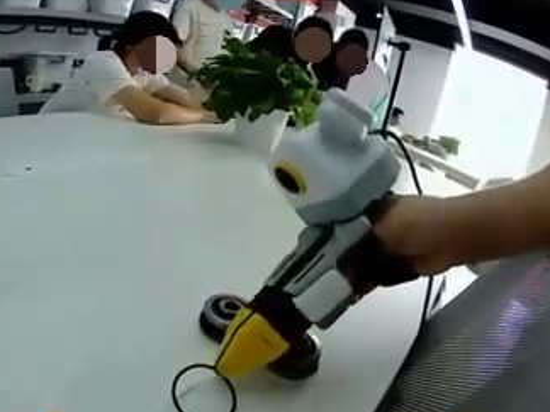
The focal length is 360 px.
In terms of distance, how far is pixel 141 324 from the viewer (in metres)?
0.249

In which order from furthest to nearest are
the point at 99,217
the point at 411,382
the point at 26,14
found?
the point at 26,14, the point at 99,217, the point at 411,382

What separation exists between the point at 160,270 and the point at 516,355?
31.4 cm

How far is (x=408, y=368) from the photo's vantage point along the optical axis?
1.001 ft

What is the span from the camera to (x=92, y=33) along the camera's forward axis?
2332 mm

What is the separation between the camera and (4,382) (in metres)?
0.154

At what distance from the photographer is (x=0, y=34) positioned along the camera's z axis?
70.39 inches

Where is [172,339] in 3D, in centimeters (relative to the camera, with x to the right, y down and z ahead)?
(-7.5, 9.8, 24.3)

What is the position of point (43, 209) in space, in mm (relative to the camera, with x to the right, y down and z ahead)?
(-283, -5, 377)

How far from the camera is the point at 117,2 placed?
194.0 cm

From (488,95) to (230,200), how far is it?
18.680 feet

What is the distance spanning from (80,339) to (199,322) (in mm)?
92

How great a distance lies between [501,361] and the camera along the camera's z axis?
20.3 cm

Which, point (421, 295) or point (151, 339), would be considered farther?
point (421, 295)

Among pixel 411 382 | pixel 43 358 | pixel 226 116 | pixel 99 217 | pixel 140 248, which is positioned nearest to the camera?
pixel 43 358

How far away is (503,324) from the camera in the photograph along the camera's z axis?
245 millimetres

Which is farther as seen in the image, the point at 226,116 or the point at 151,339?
the point at 226,116

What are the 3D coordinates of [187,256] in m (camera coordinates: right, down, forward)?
(-0.091, 0.052, 0.364)

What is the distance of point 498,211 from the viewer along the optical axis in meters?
0.230

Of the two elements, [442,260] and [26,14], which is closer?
[442,260]

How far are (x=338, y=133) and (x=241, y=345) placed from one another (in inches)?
5.62

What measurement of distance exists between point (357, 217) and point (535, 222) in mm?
147

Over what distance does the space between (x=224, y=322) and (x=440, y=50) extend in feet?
20.290
